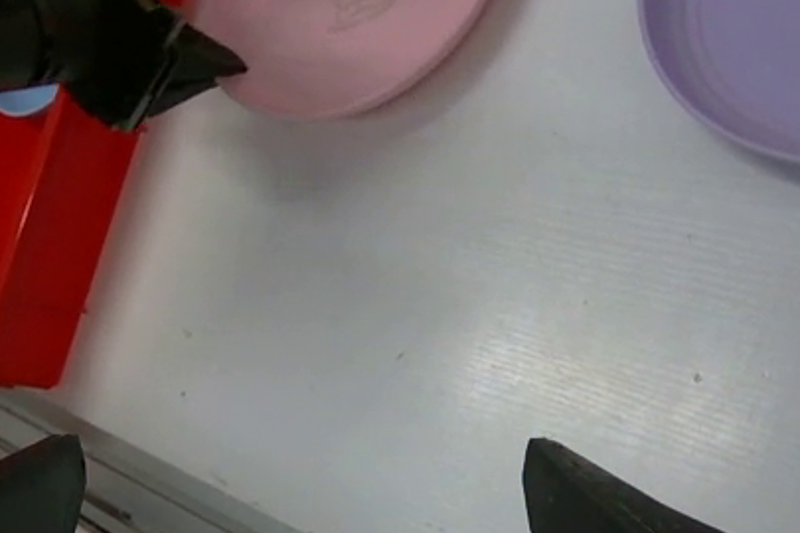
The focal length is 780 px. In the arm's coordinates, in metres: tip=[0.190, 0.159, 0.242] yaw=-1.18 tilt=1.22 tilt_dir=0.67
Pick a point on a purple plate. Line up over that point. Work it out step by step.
Purple plate: at (793, 0)
Where the gripper would land: (638, 513)
Gap right in the image: about 0.085 m
Gap up in the image: about 0.212 m
Image right, in the arm's axes = (cos(yaw), sin(yaw)) = (cos(-1.18), sin(-1.18)) = (0.381, -0.925)
Image up, in the arm's axes = (-sin(yaw), cos(yaw)) = (0.925, 0.381)
Move = gap right * image right + gap up * image up = 0.085 * (0.381, -0.925) + 0.212 * (0.925, 0.381) = (0.228, 0.002) m
New position = tip + move = (0.190, 0.159) + (0.228, 0.002) = (0.418, 0.161) m
Distance to move = sqrt(0.228^2 + 0.002^2) = 0.228 m
Lined up before moving (within 0.02 m)? 0.228 >= 0.02, so no
